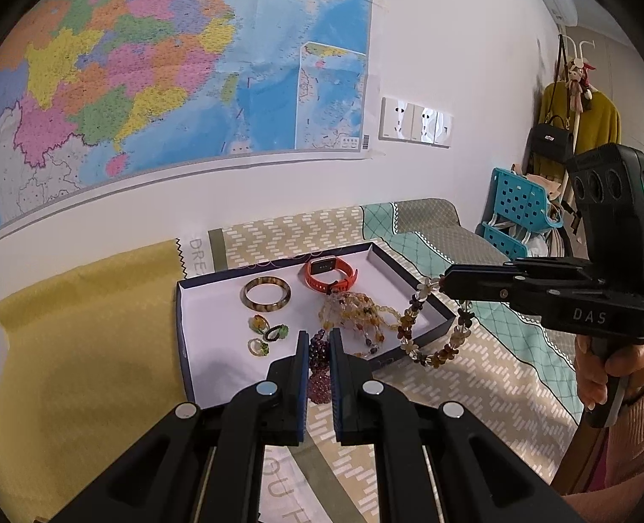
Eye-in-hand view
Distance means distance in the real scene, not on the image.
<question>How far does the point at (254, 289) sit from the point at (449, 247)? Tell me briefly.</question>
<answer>Roughly 38.1cm.</answer>
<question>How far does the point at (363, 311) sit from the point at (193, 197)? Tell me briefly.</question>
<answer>Roughly 29.1cm.</answer>
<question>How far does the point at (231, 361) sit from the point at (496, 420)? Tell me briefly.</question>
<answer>Roughly 28.9cm.</answer>
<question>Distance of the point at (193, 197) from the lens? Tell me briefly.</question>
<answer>Roughly 34.9cm from the viewpoint.</answer>
